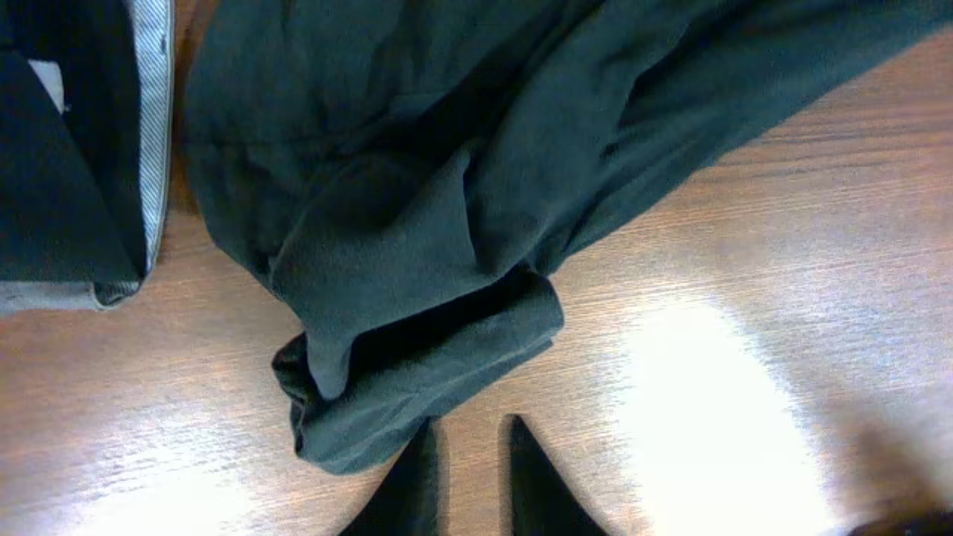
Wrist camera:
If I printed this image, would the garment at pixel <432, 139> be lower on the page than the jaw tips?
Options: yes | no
no
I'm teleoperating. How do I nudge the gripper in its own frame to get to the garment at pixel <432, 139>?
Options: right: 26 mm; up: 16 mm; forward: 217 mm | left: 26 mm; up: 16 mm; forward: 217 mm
left: 26 mm; up: 16 mm; forward: 217 mm
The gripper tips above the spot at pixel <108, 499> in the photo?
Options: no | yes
yes
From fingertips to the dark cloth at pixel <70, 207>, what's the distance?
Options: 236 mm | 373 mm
236 mm
